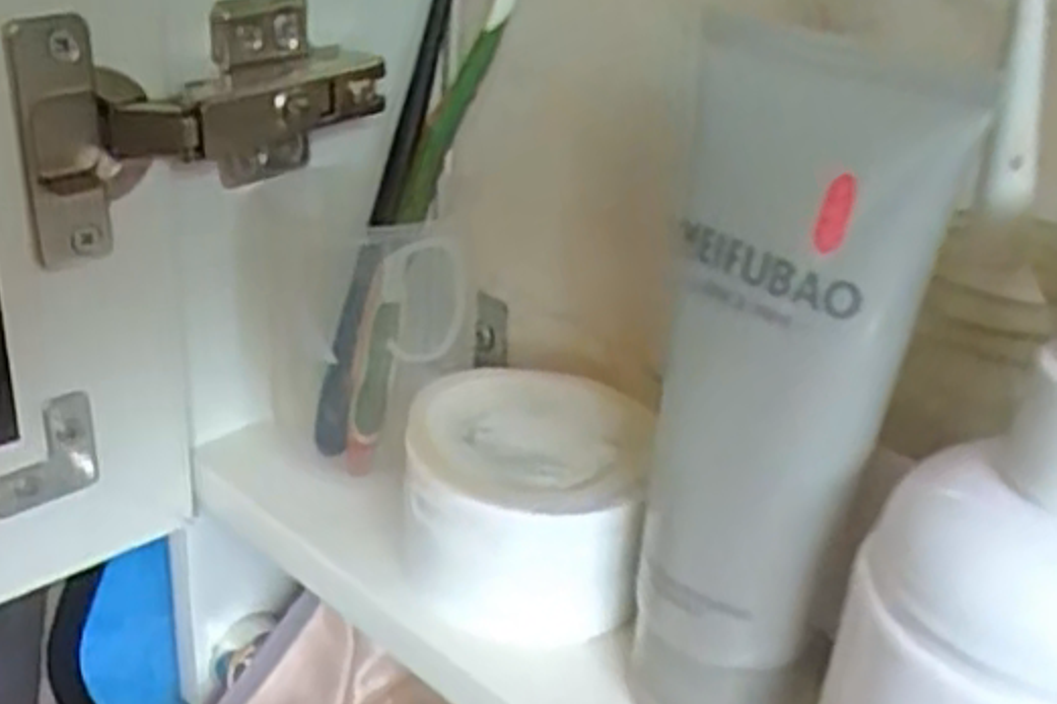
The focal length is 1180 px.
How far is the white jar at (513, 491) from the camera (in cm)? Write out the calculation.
Opposite edges: (528, 369), (528, 645)
Actual size ≈ 7.1 cm
Size in pixels = 645 - 369 = 276 px
Distance = focal length * actual size / size in pixels = 1180 * 7.1 / 276 = 30.4 cm
